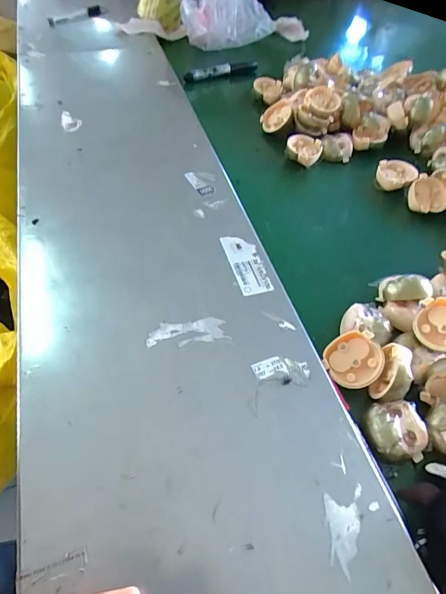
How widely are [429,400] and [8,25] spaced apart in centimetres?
107.7

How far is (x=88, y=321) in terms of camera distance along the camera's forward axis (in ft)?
1.117

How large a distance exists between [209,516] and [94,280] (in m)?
0.232

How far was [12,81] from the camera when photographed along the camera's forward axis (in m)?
0.817

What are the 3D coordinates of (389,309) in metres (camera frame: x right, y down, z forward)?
(0.165, 0.013, 0.381)

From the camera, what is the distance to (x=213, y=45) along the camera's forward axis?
0.799m

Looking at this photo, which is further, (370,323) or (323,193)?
(323,193)

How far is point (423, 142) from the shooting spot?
1.804 ft

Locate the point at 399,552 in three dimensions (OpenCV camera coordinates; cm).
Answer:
(11.3, 16.4, 24.7)

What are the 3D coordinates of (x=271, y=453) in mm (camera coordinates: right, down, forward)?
(35, 114, 281)

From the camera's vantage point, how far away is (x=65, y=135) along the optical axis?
0.506 meters

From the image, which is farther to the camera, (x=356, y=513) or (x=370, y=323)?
(x=370, y=323)

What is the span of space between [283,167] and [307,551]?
458 millimetres

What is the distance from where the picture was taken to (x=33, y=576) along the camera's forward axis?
0.750ft

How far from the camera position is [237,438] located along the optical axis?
28.8 centimetres

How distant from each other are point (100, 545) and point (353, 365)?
0.239 metres

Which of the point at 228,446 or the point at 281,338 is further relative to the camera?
the point at 281,338

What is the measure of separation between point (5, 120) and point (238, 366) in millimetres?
730

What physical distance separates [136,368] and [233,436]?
0.310 ft

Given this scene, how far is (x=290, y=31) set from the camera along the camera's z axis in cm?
81.0

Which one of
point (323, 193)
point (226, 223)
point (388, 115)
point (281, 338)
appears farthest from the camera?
point (388, 115)

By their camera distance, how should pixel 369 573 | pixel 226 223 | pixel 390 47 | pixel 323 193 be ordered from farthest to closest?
pixel 390 47, pixel 323 193, pixel 226 223, pixel 369 573

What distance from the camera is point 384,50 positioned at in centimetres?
112.8
